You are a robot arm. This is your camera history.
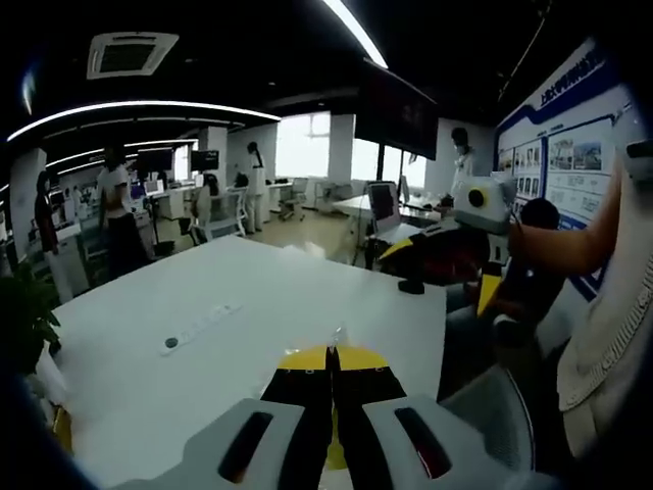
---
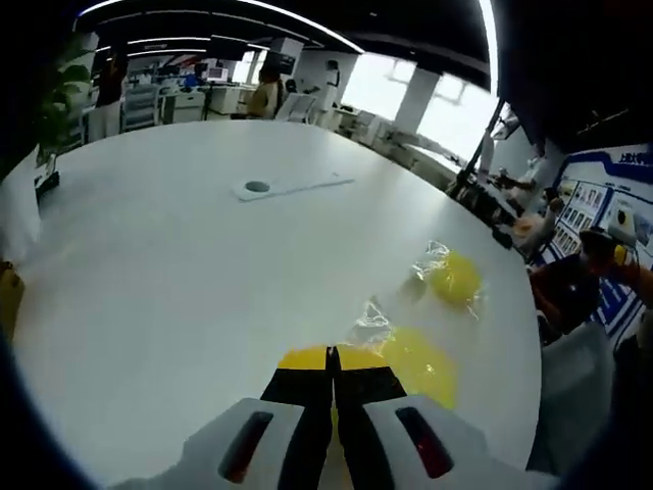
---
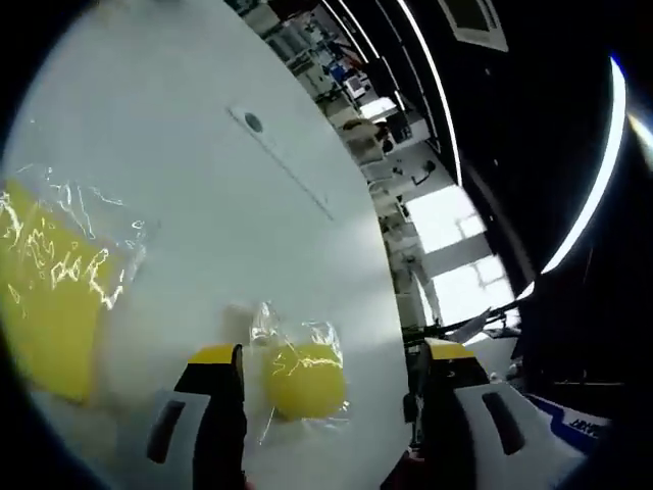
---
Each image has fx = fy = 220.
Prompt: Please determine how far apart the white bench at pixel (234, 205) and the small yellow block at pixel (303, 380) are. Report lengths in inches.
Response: 7.0 inches

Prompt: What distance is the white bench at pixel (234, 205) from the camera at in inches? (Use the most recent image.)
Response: 8.1 inches

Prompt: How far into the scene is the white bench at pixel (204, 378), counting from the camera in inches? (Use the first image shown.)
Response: 13.5 inches

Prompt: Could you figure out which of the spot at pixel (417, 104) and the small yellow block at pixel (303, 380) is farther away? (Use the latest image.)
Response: The spot at pixel (417, 104)

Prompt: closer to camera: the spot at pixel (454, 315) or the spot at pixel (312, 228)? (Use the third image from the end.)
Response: The spot at pixel (454, 315)

